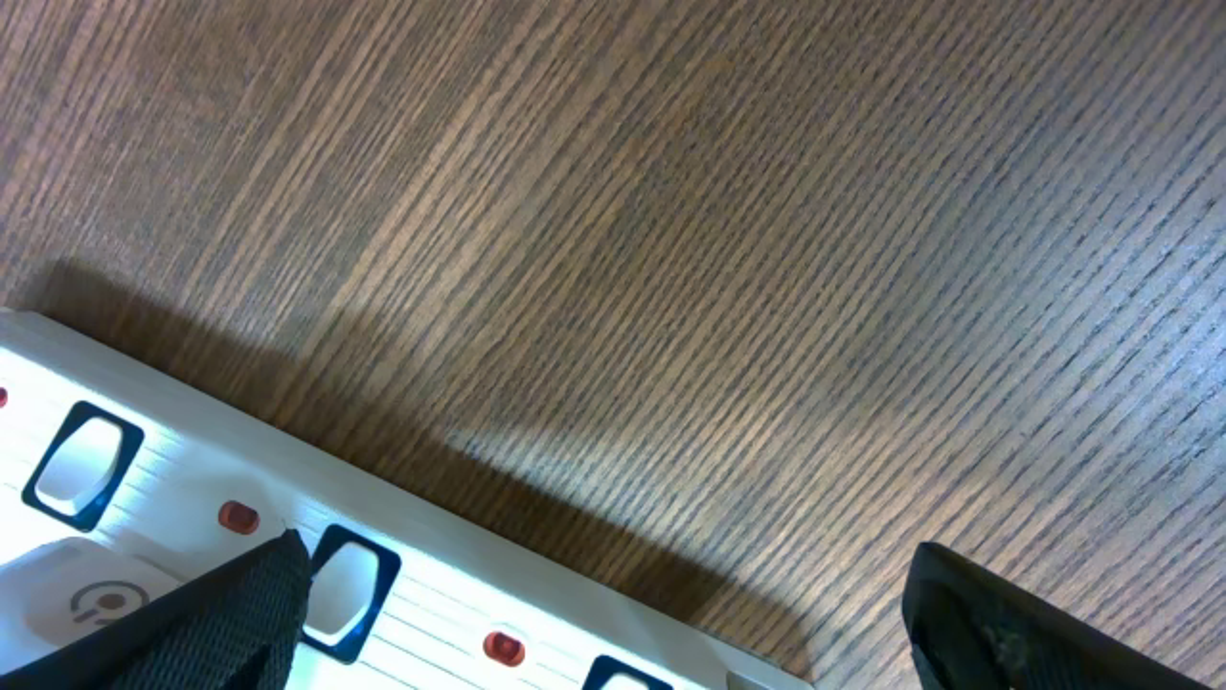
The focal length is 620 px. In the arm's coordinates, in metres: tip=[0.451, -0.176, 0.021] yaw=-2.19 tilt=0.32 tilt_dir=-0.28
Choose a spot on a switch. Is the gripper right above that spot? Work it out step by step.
Switch: at (341, 587)
Where the gripper would land: (624, 492)
Offset right in the image ≈ -0.049 m
Offset up in the image ≈ -0.012 m
Image right, in the arm's axes = (cos(yaw), sin(yaw)) = (cos(-2.19), sin(-2.19)) = (-0.580, -0.814)
Image up, in the arm's axes = (-sin(yaw), cos(yaw)) = (0.814, -0.580)
Move = offset right × image right + offset up × image up = -0.049 × (-0.580, -0.814) + (-0.012) × (0.814, -0.580) = (0.019, 0.047) m
Target = tip + move = (0.451, -0.176) + (0.019, 0.047) = (0.470, -0.129) m
Length of the move = √(0.019² + 0.047²) = 0.051 m
Lined up (within 0.02 m)? 0.051 ≥ 0.02, so no
